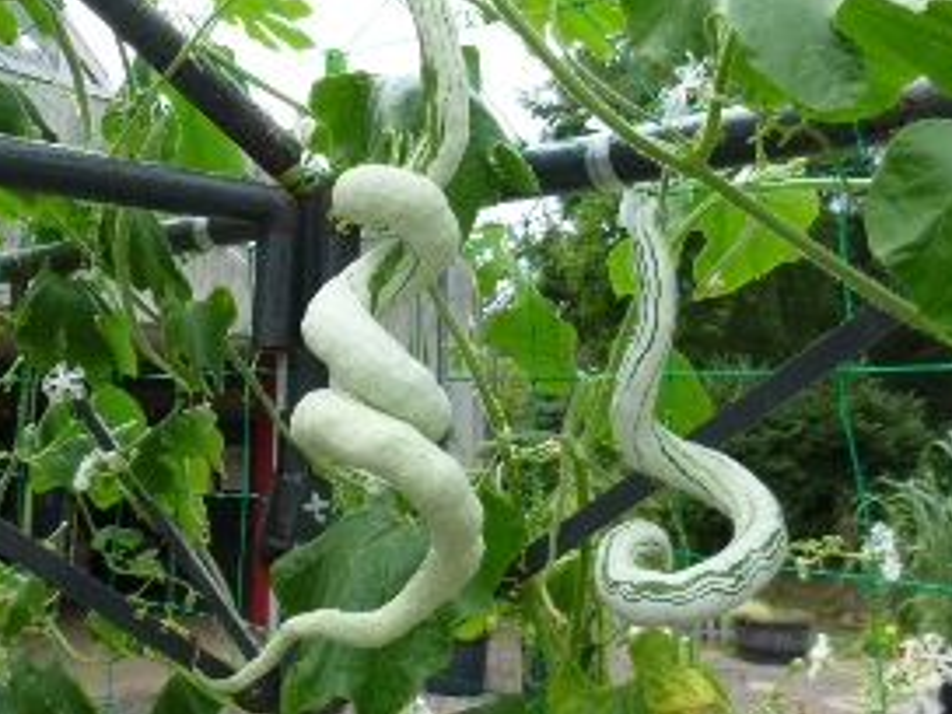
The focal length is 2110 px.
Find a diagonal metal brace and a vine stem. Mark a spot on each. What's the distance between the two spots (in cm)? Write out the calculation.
Diagonal metal brace: pixel (719, 428), depth ≈ 141.2 cm
Vine stem: pixel (663, 148), depth ≈ 127.1 cm
Offset across the image ≈ 18.9 cm
Depth offset = 141.2 - 127.1 = 14.1 cm
Straight-line distance = √(offset across the image² + depth offset²) = √(18.9² + 14.1²) = 23.6 cm
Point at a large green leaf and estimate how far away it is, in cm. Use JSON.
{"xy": [803, 29], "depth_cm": 114.9}
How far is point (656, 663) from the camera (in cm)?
125.1
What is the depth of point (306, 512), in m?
1.759
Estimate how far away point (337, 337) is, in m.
1.026
